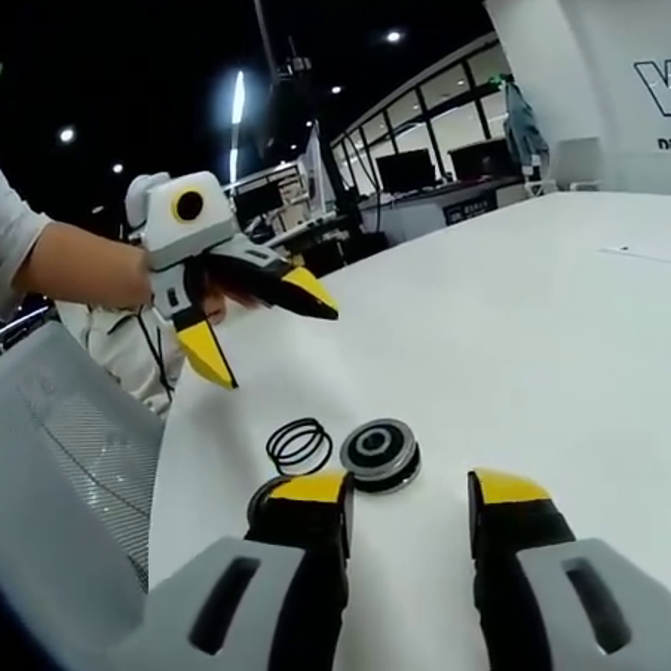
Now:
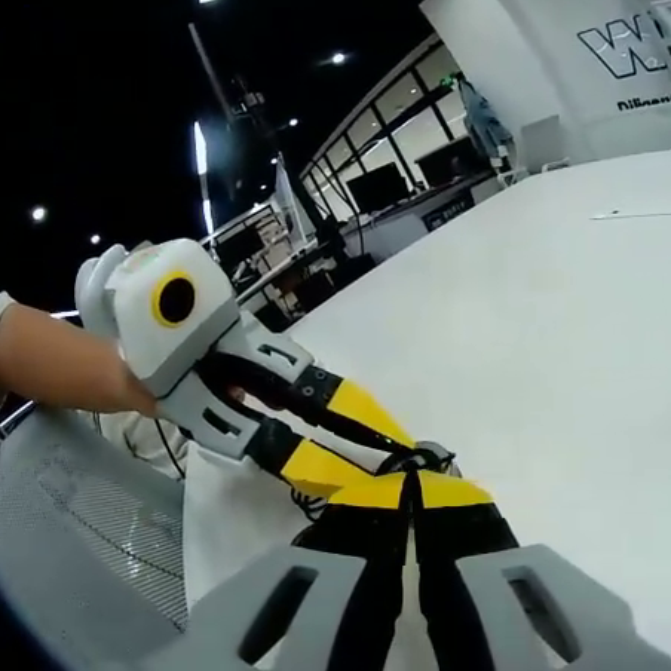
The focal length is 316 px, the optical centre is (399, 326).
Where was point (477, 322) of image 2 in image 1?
[473, 321]
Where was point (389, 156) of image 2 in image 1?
[424, 142]
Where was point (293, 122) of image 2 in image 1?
[336, 89]
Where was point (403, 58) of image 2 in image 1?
[457, 49]
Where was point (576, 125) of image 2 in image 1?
[613, 152]
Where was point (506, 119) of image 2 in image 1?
[546, 130]
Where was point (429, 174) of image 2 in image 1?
[459, 167]
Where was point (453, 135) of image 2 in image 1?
[490, 134]
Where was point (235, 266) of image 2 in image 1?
[250, 219]
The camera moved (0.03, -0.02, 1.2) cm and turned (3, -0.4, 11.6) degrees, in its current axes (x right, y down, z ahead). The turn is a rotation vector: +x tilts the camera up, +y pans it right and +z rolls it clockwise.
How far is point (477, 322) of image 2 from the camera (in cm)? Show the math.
Same point in image 1: (473, 321)
Lens distortion: small
With the camera's turn undone = (473, 321) rotated by (-3, 0.4, -11.6) degrees = (474, 322)
Parallax in x = 474 - 477 = -3 px, too small to triangulate
Depth by eye ≈ 27.1 cm
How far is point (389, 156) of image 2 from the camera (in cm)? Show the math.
Same point in image 1: (424, 142)
Lens distortion: too large to triangulate
Depth by eye ≈ 400.5 cm
